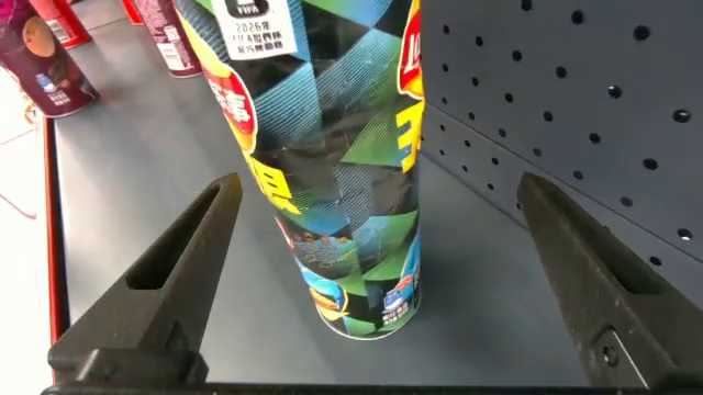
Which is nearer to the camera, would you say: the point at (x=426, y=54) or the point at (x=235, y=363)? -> The point at (x=235, y=363).
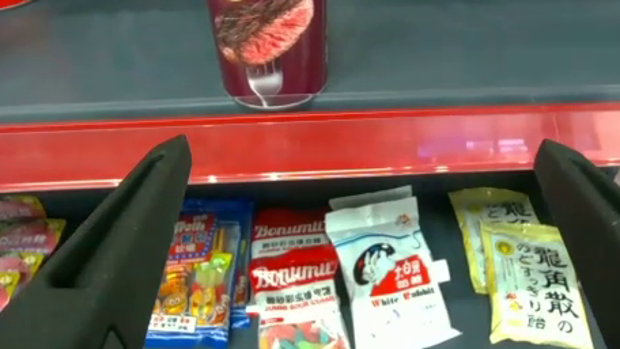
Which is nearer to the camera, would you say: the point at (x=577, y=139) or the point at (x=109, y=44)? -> The point at (x=577, y=139).
